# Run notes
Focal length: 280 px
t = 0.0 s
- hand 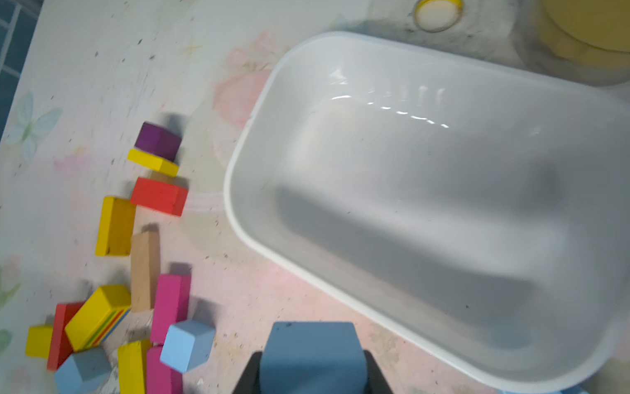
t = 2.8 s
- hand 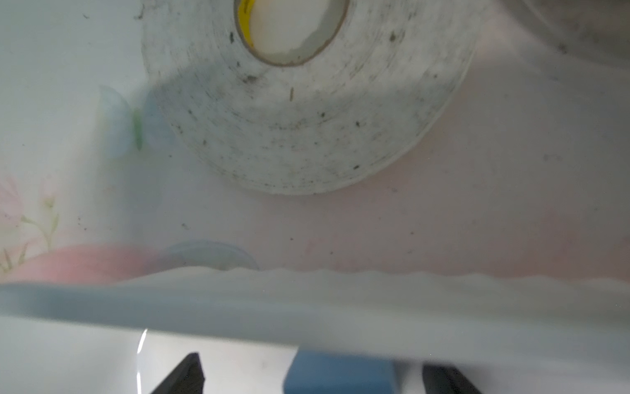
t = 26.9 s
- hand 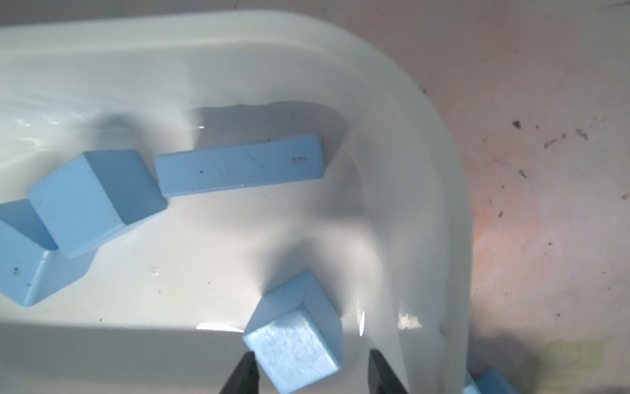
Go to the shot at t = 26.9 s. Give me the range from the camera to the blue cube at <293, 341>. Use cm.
Looks like 10.9 centimetres.
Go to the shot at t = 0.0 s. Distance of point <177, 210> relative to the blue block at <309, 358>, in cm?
I get 26.7 centimetres.
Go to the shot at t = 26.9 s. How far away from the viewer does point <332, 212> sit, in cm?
Looks like 13.0 centimetres.
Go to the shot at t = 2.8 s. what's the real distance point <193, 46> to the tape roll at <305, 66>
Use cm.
4.8 centimetres
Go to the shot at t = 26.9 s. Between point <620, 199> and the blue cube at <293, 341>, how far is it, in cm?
Just about 15.1 centimetres.
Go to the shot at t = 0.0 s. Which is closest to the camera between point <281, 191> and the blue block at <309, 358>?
I'd say the blue block at <309, 358>.
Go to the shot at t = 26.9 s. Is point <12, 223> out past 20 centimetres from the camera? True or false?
false
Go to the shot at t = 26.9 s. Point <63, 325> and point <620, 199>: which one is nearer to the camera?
Point <620, 199> is the nearer one.
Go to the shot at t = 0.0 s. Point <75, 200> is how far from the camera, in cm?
I'd estimate 35.8 centimetres.
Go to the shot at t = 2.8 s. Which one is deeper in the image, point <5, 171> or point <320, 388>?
Point <5, 171>, I'd say.
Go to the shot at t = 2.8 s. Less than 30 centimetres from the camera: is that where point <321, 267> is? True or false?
true
